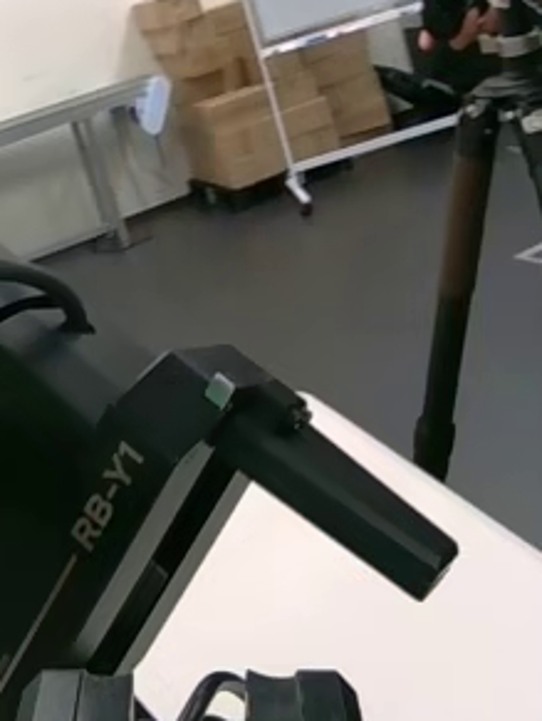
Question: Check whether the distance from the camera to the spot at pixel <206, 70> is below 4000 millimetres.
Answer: No

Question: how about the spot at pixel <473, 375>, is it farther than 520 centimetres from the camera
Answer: No

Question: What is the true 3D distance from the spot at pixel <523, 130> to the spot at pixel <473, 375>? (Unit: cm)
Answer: Close to 197.0 centimetres.

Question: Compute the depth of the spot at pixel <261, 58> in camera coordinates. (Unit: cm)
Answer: The spot at pixel <261, 58> sits about 499.3 centimetres away.

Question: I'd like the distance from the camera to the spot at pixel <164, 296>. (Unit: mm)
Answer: Somewhere near 4325 millimetres.

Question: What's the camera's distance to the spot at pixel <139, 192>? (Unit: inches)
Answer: The spot at pixel <139, 192> sits about 216.2 inches away.

